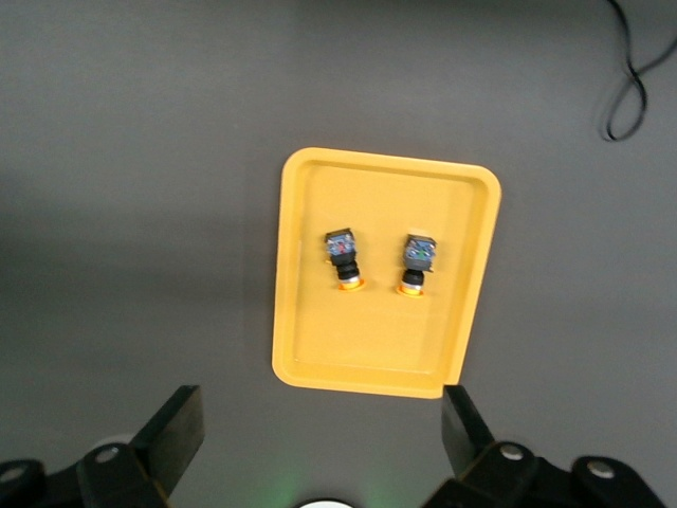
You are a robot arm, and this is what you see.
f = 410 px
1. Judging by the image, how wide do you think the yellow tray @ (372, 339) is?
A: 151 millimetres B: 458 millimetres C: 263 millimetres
C
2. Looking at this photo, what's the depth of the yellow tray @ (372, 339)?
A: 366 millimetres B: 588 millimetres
B
